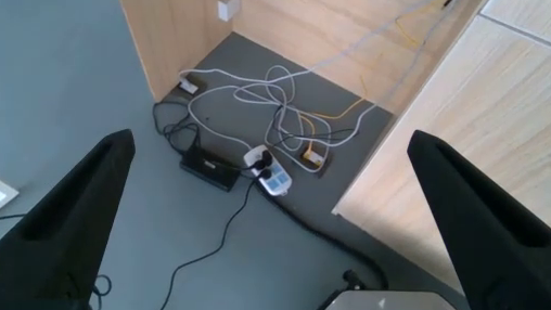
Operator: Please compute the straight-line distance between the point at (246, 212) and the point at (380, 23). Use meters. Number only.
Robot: 0.666
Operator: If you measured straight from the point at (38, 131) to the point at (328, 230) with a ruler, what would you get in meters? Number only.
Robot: 0.955
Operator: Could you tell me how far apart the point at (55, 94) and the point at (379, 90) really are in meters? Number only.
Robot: 1.082
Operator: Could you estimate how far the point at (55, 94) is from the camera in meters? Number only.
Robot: 1.161
